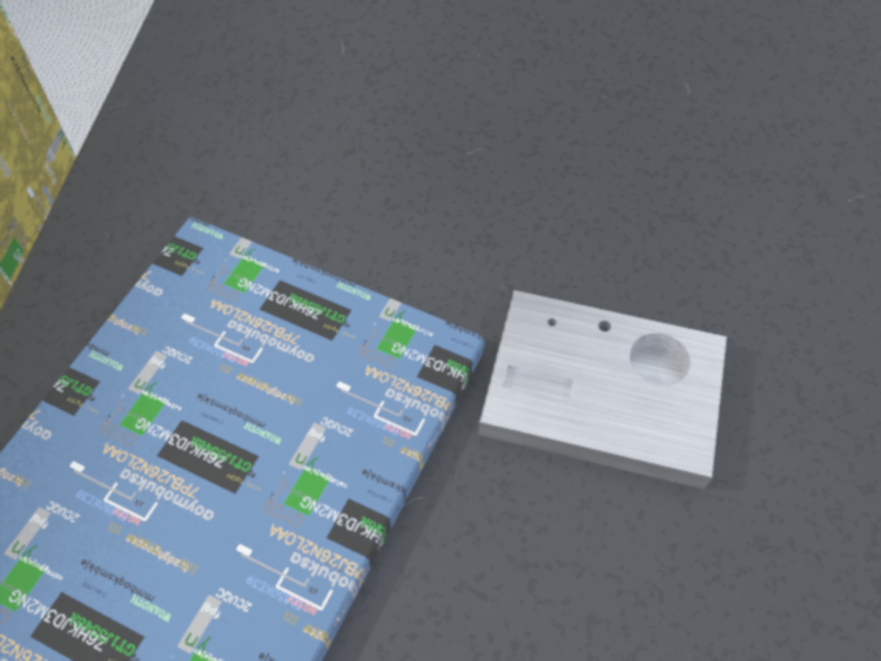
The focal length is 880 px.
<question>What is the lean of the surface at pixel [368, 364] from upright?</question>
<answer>90 degrees</answer>
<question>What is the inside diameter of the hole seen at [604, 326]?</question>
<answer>0.2 in</answer>
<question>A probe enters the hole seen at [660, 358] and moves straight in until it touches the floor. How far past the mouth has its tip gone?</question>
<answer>0.5 in</answer>
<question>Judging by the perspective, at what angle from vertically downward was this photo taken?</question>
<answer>32 degrees</answer>
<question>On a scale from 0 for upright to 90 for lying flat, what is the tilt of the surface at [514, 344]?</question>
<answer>90 degrees</answer>
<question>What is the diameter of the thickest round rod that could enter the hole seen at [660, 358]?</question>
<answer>1.0 in</answer>
